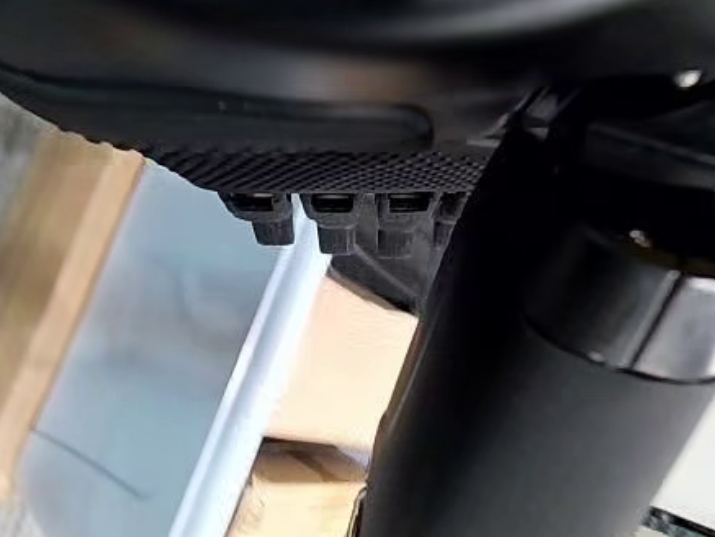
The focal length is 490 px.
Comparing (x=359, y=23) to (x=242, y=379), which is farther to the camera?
(x=242, y=379)

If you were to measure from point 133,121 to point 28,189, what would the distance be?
0.618 m

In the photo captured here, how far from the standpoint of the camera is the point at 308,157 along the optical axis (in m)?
0.096

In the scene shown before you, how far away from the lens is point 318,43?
49 millimetres

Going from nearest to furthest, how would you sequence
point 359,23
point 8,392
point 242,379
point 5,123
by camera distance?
1. point 359,23
2. point 242,379
3. point 8,392
4. point 5,123

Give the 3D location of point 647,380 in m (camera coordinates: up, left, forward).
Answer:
(-0.013, -0.032, 0.053)

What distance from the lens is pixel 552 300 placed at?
54 mm

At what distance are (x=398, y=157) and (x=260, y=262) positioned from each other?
28.5 centimetres

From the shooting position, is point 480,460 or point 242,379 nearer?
point 480,460

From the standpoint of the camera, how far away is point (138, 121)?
2.50 inches

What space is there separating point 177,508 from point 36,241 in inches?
13.81

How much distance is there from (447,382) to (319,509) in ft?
1.595

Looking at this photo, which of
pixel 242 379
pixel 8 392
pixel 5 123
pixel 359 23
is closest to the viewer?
pixel 359 23

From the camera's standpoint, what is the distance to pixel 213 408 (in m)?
0.340

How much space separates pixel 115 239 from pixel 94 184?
57 mm

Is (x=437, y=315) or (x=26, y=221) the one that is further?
(x=26, y=221)

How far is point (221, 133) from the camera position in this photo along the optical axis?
0.214 feet

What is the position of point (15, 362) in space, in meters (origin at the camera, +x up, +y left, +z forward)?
(-0.093, 0.334, 0.494)

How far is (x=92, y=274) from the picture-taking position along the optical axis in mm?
507

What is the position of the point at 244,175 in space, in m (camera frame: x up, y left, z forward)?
(0.019, 0.023, 0.105)

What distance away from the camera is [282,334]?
0.338m

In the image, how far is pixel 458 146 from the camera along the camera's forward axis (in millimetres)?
80

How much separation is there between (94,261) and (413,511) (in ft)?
1.687
